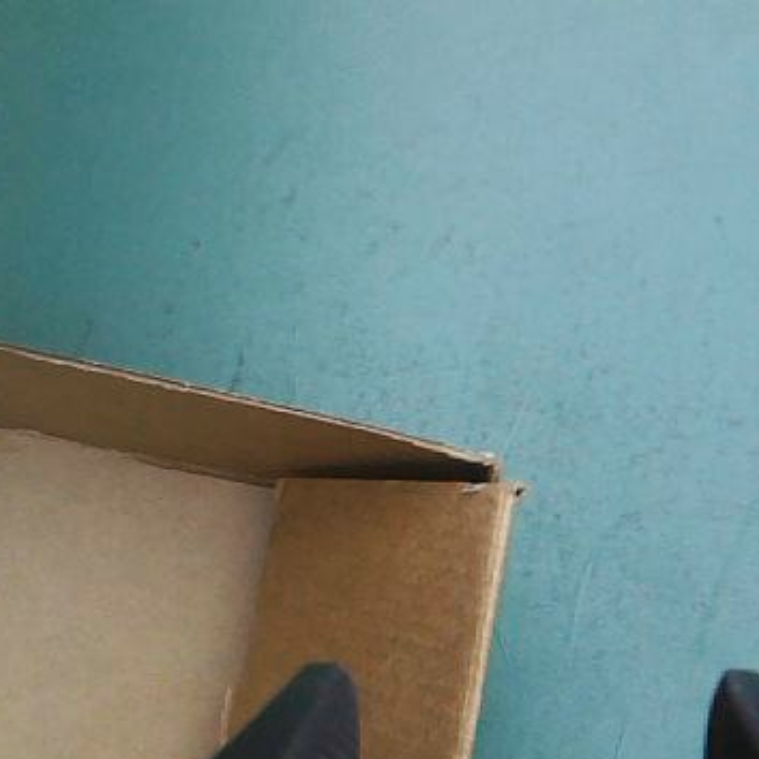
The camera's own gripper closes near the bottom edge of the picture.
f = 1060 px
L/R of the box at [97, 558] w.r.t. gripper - Left.
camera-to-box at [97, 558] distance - 12.6 inches.
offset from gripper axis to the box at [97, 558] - Left 5.1 inches, then down 2.6 inches.
